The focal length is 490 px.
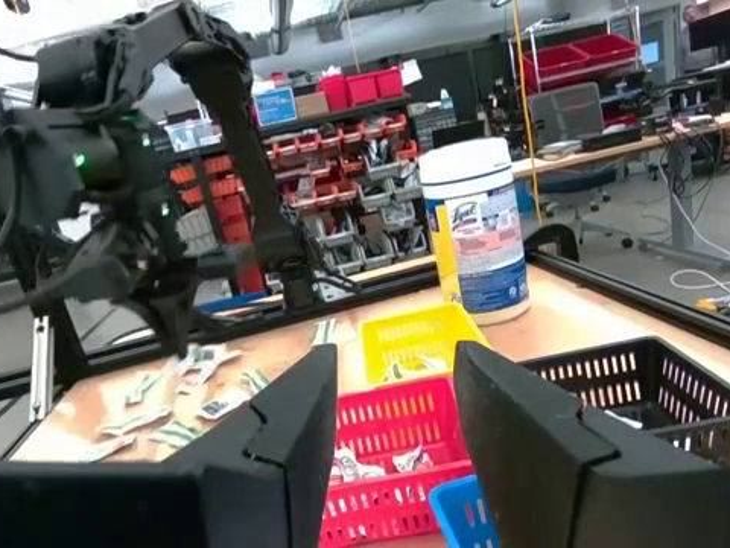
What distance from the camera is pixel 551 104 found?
3.52m

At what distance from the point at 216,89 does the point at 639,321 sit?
0.55 meters

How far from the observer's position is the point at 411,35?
475.5 centimetres

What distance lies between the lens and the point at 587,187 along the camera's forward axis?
10.271 feet

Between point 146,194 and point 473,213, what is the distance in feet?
1.12

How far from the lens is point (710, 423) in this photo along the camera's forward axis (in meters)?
0.29

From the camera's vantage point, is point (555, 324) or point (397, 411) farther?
point (555, 324)

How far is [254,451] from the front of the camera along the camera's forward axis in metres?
0.06

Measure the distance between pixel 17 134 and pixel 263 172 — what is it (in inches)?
14.57

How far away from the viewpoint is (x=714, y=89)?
315.2 cm

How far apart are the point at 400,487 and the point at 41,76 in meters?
0.40

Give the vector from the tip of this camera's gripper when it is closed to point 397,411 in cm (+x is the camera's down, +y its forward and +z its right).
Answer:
(9.1, 28.8, 1.9)

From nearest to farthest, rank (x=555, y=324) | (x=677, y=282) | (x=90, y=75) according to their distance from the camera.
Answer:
(x=90, y=75), (x=555, y=324), (x=677, y=282)

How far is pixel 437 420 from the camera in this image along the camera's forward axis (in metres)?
0.40

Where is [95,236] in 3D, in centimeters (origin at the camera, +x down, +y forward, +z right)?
(-2.9, 37.9, -21.2)

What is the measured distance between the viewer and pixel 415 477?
293mm

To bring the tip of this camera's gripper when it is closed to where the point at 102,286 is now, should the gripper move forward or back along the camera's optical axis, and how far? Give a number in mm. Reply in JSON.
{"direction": "forward", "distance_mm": 249}

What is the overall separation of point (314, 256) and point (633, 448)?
2.254 feet

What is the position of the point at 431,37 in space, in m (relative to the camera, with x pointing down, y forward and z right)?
(-2.262, 4.767, 0.628)

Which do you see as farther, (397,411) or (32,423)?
(32,423)

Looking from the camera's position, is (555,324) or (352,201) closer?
(555,324)

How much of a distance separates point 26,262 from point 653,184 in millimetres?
4732

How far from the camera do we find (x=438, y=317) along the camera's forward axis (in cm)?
54.1

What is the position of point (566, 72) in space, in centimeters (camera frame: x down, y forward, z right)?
(-187.0, 466.0, 186.6)

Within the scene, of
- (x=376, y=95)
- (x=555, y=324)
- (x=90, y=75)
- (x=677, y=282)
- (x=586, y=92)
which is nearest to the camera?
(x=90, y=75)

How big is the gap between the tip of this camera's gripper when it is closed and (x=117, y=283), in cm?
31.1

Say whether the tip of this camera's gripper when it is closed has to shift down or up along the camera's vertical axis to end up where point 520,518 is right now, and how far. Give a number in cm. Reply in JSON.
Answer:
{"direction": "down", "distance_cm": 1.8}
